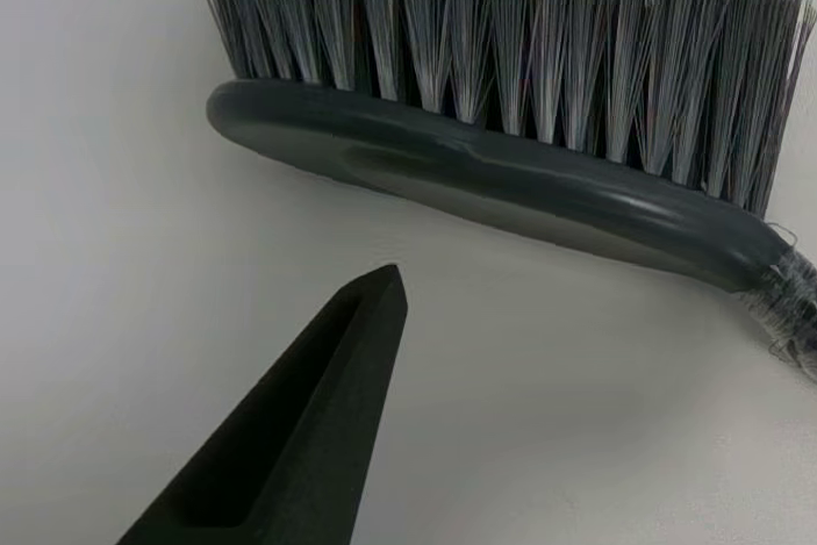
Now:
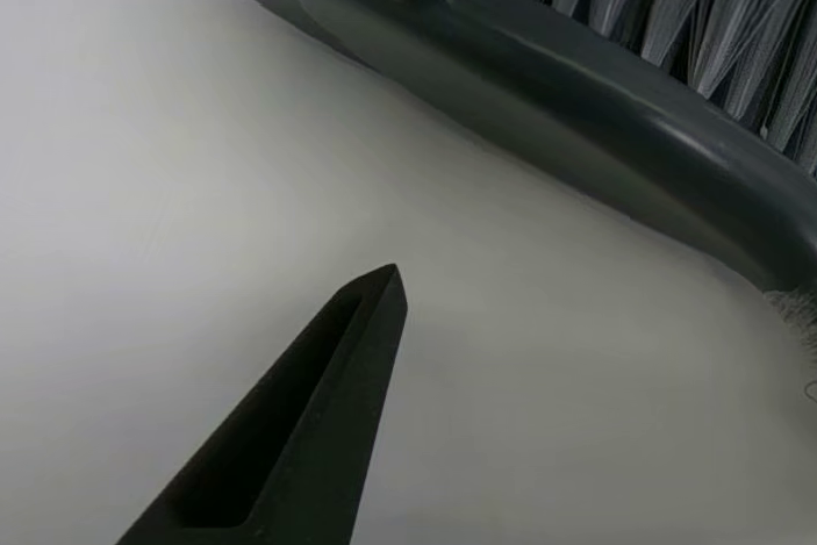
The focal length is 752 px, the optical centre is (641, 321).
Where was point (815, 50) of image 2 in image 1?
[725, 120]
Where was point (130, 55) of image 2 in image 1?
[197, 228]
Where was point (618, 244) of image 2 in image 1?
[611, 280]
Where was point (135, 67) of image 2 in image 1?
[204, 237]
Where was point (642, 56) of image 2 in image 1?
[608, 158]
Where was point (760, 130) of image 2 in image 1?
[701, 186]
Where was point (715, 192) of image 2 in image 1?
[682, 238]
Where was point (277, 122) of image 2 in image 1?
[327, 252]
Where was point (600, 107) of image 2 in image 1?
[590, 202]
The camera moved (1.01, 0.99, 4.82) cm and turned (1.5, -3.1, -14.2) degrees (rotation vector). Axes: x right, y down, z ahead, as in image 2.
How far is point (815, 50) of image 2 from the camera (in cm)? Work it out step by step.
Match in image 1: (725, 120)
Lens distortion: small
Corrected for the turn = (725, 120) rotated by (-1.5, 3.1, 14.2) degrees = (810, 171)
Parallax in y = 171 - 50 = 121 px
Pixels from centre = 171 - 321 = -150 px
Depth = (focal length * move down - pixels from centre * move ahead) / parallax = (752 * 0.99 - (-150) * 4.82) / 121 = (744.48 - (-723)) / 121 = 1467.48 / 121 = 12.1 cm
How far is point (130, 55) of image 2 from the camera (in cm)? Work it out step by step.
Match in image 1: (197, 228)
Lens distortion: small
Corrected for the turn = (197, 228) rotated by (-1.5, 3.1, 14.2) degrees = (284, 153)
Parallax in x = 284 - 130 = 154 px
Pixels from centre = 284 - 641 = -357 px
Depth = (focal length * move right - pixels from centre * move ahead) / parallax = (752 * 1.01 - (-357) * 4.82) / 154 = (759.52 - (-1720.74)) / 154 = 2480.26 / 154 = 16.1 cm
